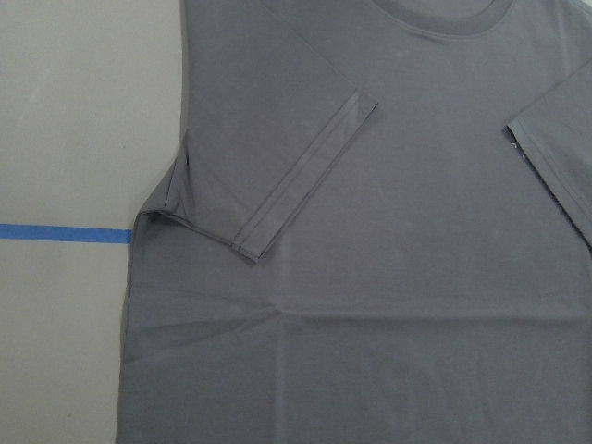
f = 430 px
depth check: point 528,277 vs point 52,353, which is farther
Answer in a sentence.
It's point 528,277.

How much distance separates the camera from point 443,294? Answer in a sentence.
I'd say 13.9 in.

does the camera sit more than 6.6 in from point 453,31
Yes.

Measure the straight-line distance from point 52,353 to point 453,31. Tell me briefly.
Just about 16.7 in.

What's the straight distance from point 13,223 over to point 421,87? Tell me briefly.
Estimated: 13.4 in.

